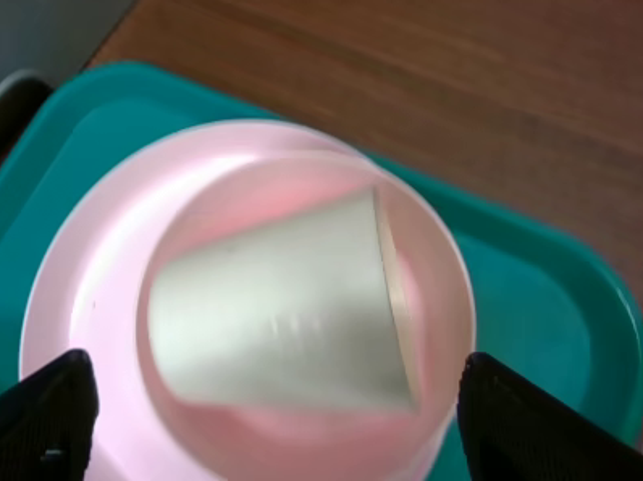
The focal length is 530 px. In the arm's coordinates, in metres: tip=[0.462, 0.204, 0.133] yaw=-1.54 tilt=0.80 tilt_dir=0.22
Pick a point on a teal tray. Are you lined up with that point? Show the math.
Teal tray: at (561, 328)
Where the gripper would land if lowered straight down: (317, 382)
Gap right in the image ≈ 0.092 m
Gap up in the image ≈ 0.020 m
Image right, in the arm's axes = (cos(yaw), sin(yaw)) = (cos(-1.54), sin(-1.54)) = (0.031, -1.000)
Image up, in the arm's axes = (-sin(yaw), cos(yaw)) = (1.000, 0.031)
Move = gap right × image right + gap up × image up = 0.092 × (0.031, -1.000) + 0.020 × (1.000, 0.031) = (0.023, -0.091) m
Target = tip + move = (0.462, 0.204) + (0.023, -0.091) = (0.485, 0.113) m
Length of the move = √(0.023² + (-0.091)²) = 0.094 m
Lined up (within 0.02 m)? 0.094 ≥ 0.02, so no
